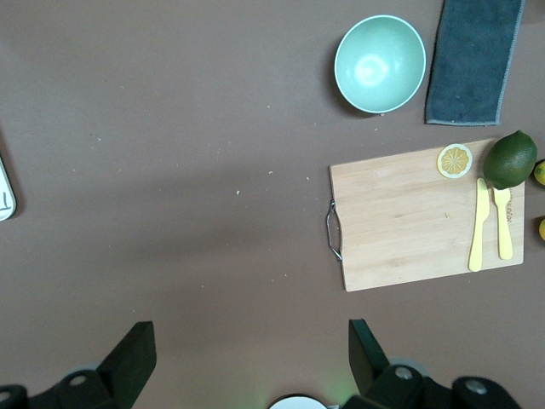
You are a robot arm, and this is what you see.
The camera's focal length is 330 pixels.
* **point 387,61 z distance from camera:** 0.513 m
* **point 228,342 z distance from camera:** 0.648 m
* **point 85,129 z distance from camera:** 0.546 m
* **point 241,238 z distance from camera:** 0.595 m
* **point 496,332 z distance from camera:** 0.644 m
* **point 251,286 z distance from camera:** 0.619 m
